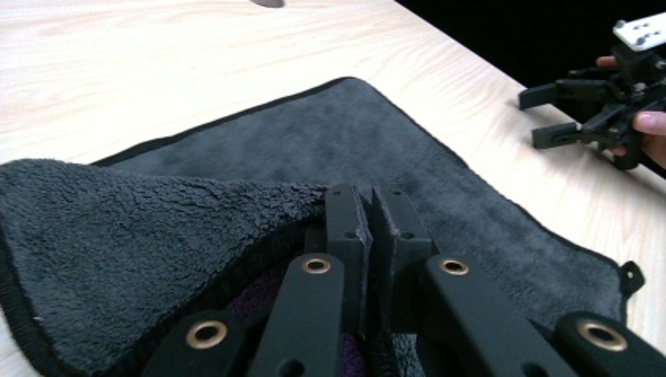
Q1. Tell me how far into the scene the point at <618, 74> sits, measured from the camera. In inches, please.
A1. 14.3 inches

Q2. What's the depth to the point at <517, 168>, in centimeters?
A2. 33.2 centimeters

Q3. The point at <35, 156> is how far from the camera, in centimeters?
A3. 18.0 centimeters

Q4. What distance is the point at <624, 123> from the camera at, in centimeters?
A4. 32.5 centimeters

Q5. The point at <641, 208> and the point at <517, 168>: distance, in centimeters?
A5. 15.8 centimeters

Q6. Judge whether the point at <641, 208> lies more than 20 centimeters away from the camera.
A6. yes

